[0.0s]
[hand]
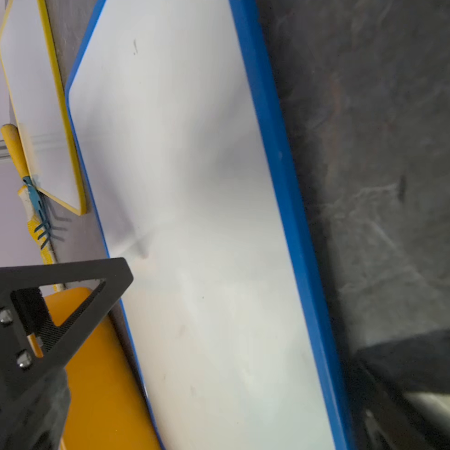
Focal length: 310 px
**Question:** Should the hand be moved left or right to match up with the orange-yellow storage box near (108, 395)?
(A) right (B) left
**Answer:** (B) left

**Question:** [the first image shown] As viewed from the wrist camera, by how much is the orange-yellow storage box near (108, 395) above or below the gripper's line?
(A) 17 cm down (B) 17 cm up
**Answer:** (A) 17 cm down

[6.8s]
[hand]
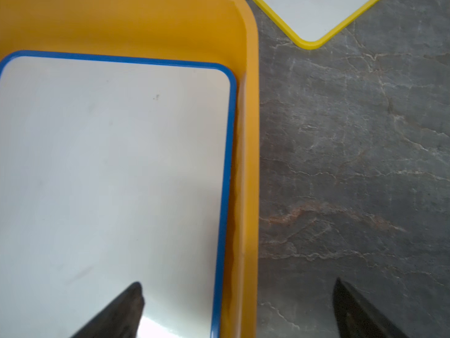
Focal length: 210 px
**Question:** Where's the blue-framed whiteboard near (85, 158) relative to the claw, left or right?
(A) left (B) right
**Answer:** (A) left

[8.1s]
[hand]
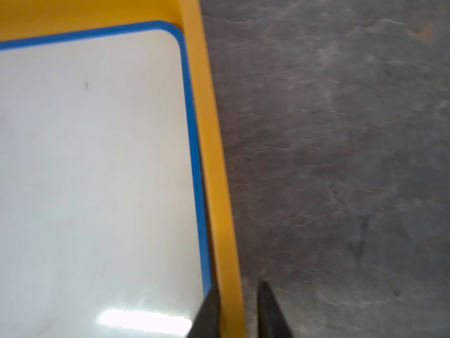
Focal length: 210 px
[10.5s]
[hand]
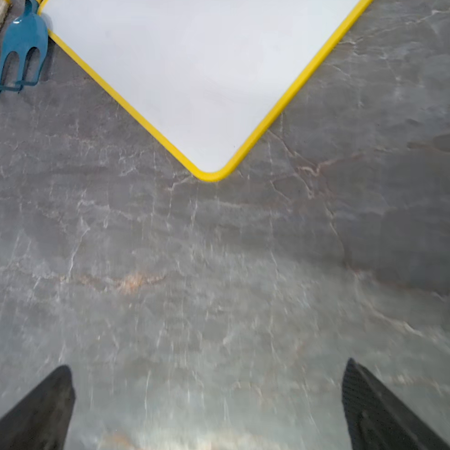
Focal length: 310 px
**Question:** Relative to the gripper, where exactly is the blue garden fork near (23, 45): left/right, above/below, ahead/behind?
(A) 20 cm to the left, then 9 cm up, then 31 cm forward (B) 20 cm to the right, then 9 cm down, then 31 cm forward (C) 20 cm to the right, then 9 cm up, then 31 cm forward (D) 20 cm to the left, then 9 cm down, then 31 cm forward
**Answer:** (A) 20 cm to the left, then 9 cm up, then 31 cm forward

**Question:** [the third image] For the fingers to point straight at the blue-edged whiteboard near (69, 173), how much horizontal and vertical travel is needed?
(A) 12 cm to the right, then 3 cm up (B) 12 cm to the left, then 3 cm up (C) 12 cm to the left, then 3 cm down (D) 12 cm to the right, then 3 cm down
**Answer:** (B) 12 cm to the left, then 3 cm up

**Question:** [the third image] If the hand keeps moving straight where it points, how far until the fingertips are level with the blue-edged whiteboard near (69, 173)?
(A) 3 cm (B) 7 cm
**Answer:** (B) 7 cm

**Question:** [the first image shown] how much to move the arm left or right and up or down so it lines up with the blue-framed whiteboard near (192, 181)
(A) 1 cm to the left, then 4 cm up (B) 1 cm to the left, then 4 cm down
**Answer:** (A) 1 cm to the left, then 4 cm up

